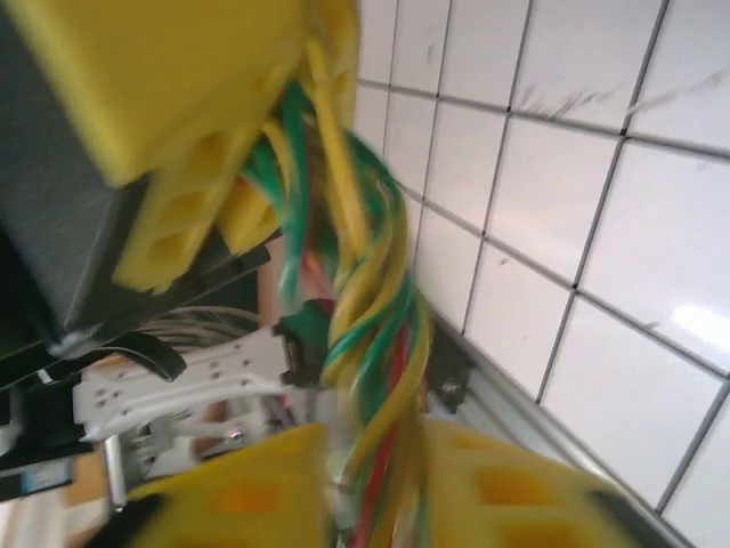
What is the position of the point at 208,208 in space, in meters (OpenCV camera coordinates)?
(-0.028, -0.013, 0.082)

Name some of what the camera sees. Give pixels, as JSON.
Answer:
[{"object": "cables", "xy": [365, 307]}]

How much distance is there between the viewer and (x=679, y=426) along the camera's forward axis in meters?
0.25

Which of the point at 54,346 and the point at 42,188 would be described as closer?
the point at 42,188

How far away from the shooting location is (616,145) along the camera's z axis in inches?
10.32

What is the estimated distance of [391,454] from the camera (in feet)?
0.28

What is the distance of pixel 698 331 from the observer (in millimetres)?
232

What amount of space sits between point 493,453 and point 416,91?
43.5cm

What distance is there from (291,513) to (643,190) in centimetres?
26.5

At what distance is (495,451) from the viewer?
2.94 inches

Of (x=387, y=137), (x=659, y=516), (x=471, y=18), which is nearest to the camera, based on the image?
(x=659, y=516)

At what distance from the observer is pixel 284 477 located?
2.68 inches

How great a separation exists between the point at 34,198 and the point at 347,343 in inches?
2.24

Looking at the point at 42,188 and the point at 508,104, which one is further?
the point at 508,104

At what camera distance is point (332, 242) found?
0.08 meters

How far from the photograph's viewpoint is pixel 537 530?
0.189 feet

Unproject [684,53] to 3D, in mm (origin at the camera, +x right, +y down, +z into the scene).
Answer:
(160, -113, 223)

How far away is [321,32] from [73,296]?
59mm
